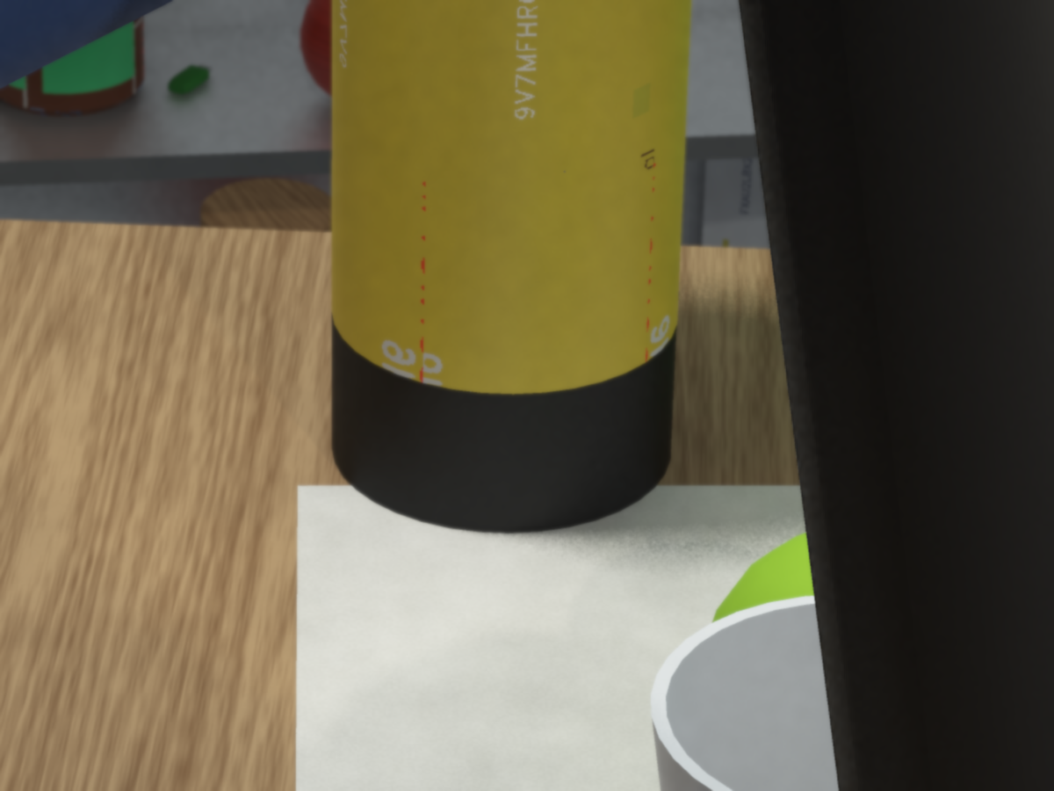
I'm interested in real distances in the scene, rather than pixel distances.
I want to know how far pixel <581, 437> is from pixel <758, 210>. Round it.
The Euclidean distance from pixel <581, 437> to pixel <758, 210> measures 151 centimeters.

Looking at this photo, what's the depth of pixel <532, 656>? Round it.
Pixel <532, 656> appears at a camera distance of 108 centimeters.

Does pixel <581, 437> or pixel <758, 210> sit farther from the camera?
Looking at pixel <581, 437> and pixel <758, 210>, the one further back is pixel <758, 210>.

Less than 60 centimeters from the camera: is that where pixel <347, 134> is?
no

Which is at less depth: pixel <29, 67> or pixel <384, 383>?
Measured from the camera, the closer of pixel <29, 67> and pixel <384, 383> is pixel <29, 67>.

